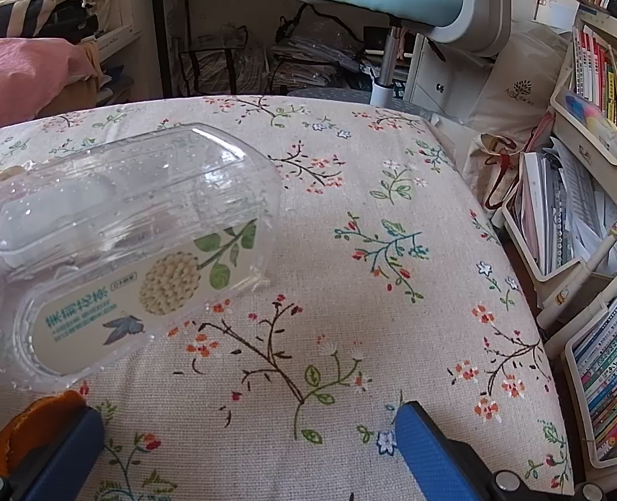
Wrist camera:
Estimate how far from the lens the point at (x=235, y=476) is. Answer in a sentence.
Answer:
That's 0.090 m.
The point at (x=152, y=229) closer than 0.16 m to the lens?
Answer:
Yep.
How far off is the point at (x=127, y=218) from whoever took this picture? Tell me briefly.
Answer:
Close to 0.081 m.
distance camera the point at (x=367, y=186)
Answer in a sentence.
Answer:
The camera is 0.200 m from the point at (x=367, y=186).
